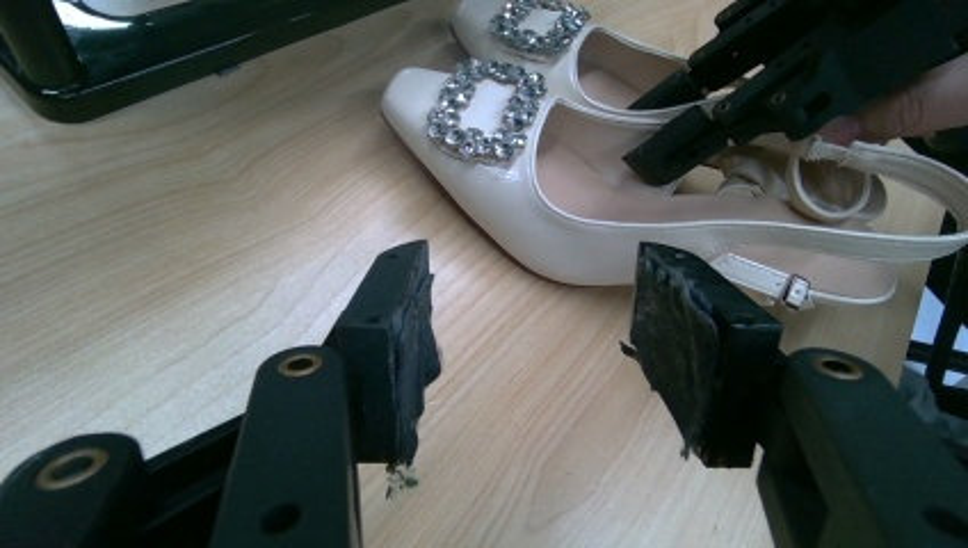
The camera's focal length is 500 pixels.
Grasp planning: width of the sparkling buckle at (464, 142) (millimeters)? 40 millimeters wide.
